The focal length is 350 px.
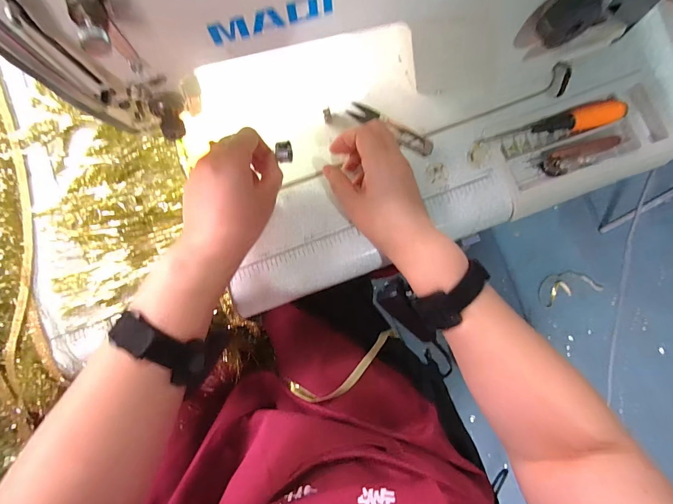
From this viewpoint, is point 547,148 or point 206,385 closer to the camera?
point 547,148

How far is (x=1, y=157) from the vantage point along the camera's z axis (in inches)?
15.24

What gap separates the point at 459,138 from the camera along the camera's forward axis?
0.375m

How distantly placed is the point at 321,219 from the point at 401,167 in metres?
0.102

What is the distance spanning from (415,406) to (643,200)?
881 mm

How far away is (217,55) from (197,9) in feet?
0.116

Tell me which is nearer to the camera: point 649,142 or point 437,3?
point 437,3

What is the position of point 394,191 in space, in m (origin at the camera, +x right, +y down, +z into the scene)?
(0.051, -0.053, 0.304)

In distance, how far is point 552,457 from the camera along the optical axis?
0.922 feet

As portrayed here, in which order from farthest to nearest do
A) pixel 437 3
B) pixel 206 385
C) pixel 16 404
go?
1. pixel 206 385
2. pixel 16 404
3. pixel 437 3

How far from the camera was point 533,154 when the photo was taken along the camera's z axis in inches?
14.91

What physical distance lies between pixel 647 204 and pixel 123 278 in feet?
3.751

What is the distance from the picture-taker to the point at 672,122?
36.2cm

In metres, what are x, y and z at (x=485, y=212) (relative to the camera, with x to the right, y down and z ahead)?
(0.157, -0.041, 0.367)

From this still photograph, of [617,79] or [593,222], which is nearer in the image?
[617,79]

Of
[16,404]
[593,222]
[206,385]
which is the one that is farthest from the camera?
[593,222]

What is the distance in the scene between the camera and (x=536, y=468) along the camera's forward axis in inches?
11.34

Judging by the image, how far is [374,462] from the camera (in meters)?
0.346

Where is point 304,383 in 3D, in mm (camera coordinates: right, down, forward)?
(-41, 170, 448)

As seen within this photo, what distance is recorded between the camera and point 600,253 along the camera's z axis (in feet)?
3.302

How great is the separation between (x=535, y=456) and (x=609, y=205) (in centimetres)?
101.2

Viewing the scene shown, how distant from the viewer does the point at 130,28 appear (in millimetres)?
201

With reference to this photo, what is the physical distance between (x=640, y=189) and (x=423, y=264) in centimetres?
96.0
